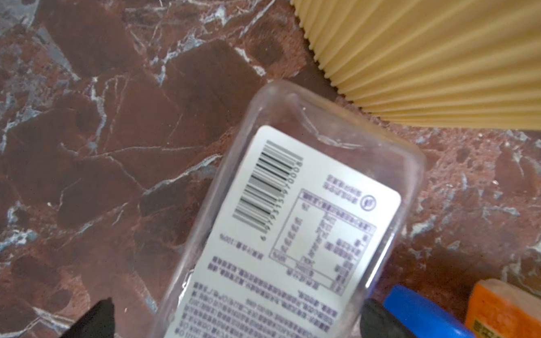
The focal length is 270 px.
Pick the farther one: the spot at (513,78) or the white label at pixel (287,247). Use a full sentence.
Between the spot at (513,78) and the white label at pixel (287,247), the more distant from the lens is the white label at pixel (287,247).
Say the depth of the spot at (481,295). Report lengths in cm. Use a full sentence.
The spot at (481,295) is at a depth of 12.7 cm.
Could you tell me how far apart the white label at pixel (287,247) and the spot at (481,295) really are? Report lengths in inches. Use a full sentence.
As the crow flies, the white label at pixel (287,247) to the spot at (481,295) is 3.5 in.
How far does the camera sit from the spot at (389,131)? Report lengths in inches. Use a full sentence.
The range from the camera to the spot at (389,131) is 5.3 in.
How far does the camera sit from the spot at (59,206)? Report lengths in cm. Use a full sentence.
The spot at (59,206) sits 12.8 cm from the camera.
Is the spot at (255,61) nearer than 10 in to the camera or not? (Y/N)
Y
